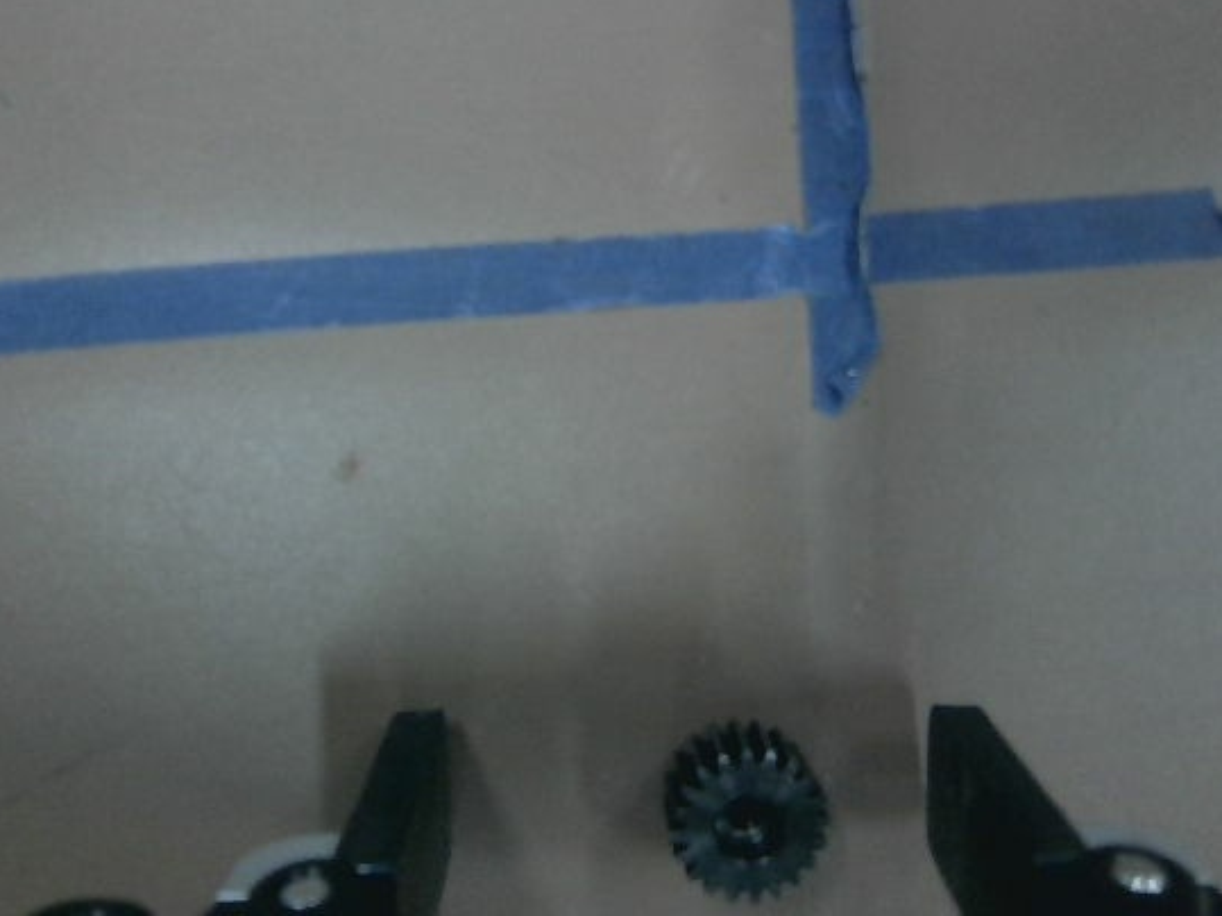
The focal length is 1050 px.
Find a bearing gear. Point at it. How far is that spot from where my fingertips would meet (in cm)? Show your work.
Where the fingertips would meet: pixel (683, 753), depth ≈ 16.0 cm
Bearing gear: pixel (744, 810), depth ≈ 14.7 cm
Ahead = object depth − fingertip depth = 14.7 − 16.0 = -1.3 cm
Right of the fingertips ≈ 0.7 cm
Down from the fingertips ≈ 0.3 cm
Straight-line distance = √(ahead² + right² + down²) = √((-1.3)² + 0.7² + 0.3²) = 1.5 cm
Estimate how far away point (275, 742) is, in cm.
15.0
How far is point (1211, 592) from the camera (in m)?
0.156
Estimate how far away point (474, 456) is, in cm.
14.8
